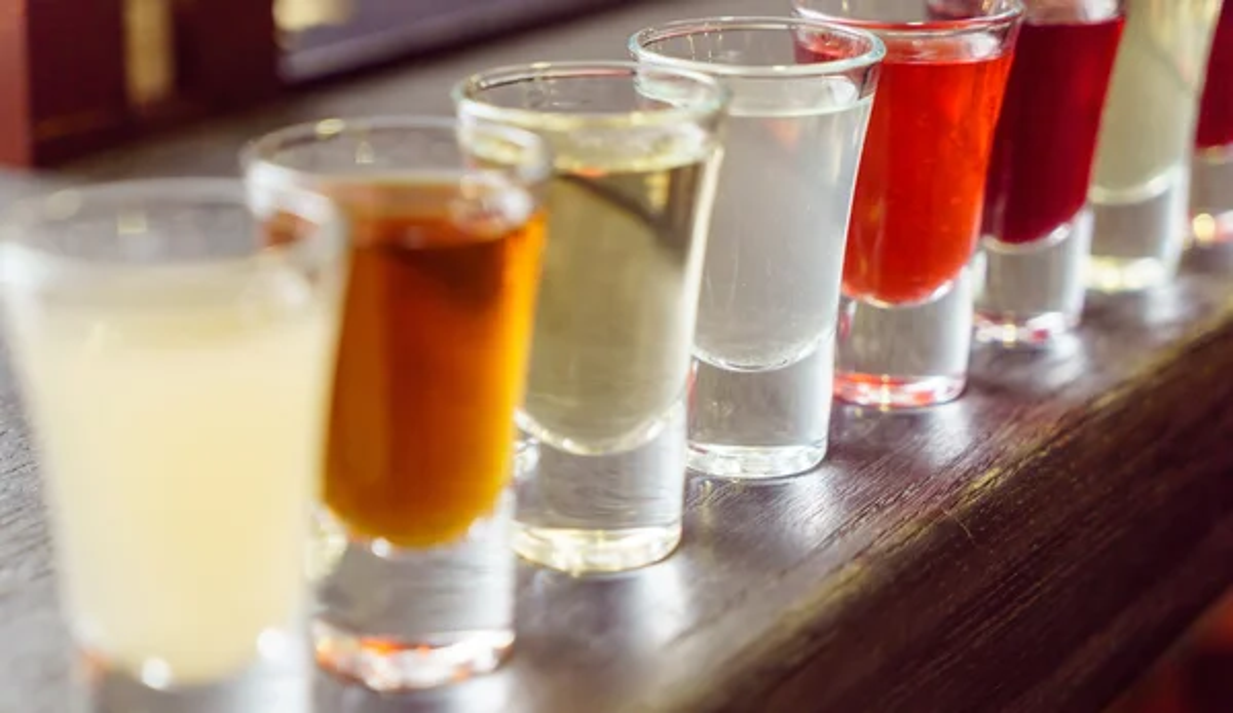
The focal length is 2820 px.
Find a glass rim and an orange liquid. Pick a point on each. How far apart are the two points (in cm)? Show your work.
Glass rim: at (331, 128), depth ≈ 45.8 cm
Orange liquid: at (428, 366), depth ≈ 43.6 cm
Gap in the image plane ≈ 4.2 cm
Depth gap = 45.8 - 43.6 = 2.2 cm
Distance = √(gap in the image plane² + depth gap²) = √(4.2² + 2.2²) = 4.7 cm
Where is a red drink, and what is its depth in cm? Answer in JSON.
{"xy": [923, 165], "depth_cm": 54.0}
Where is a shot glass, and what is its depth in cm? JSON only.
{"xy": [422, 385], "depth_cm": 43.7}
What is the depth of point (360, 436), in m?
0.441
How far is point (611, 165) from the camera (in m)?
0.458
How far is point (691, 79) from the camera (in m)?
0.479
